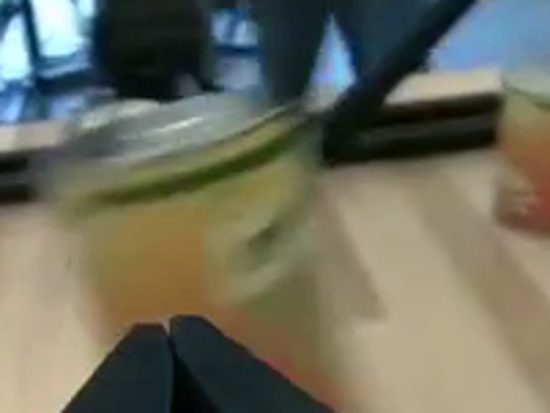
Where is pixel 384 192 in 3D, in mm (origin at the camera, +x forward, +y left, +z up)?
(686, -76, 10)

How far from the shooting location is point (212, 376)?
0.088 meters

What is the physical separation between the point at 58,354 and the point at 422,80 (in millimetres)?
468

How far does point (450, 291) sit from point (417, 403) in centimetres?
11.0

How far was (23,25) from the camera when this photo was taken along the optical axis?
299.4 centimetres

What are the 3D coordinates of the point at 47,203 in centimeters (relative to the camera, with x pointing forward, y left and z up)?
(69.3, 18.2, 0.2)

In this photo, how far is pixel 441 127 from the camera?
0.745m

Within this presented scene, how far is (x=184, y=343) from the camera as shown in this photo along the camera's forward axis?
9.7 cm

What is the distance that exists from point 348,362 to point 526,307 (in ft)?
0.369

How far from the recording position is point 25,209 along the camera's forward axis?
0.684 metres

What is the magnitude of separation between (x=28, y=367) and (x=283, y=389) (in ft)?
1.459

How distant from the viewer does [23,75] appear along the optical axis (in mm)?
2898

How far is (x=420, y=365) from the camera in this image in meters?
0.496

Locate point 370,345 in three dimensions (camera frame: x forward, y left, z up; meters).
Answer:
(0.512, -0.049, -0.077)

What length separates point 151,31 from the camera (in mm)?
643

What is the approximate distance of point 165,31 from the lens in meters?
0.642
